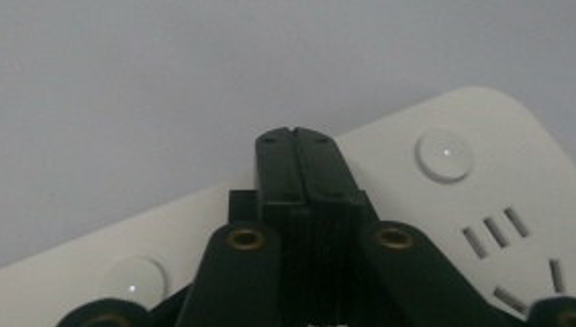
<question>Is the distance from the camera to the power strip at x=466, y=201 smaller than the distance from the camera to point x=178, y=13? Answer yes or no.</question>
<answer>yes</answer>
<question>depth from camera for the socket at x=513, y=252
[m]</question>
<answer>Somewhere near 0.116 m.</answer>
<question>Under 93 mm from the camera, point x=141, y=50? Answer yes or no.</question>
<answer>no</answer>
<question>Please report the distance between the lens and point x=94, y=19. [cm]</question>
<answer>Looks like 16.6 cm.</answer>
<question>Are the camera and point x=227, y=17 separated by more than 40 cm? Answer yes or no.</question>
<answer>no</answer>
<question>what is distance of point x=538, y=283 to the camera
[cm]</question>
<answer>That's 11.4 cm.</answer>
